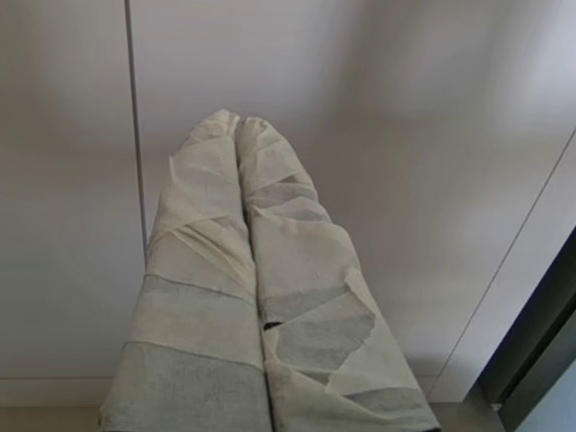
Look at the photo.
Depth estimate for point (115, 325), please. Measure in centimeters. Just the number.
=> 89.9
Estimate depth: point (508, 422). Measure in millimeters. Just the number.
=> 1137
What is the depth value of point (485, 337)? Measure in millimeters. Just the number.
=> 1056
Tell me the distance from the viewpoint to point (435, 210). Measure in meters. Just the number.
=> 0.810
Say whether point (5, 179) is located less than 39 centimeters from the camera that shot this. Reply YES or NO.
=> NO
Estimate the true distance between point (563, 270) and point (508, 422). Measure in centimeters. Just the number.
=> 30.8
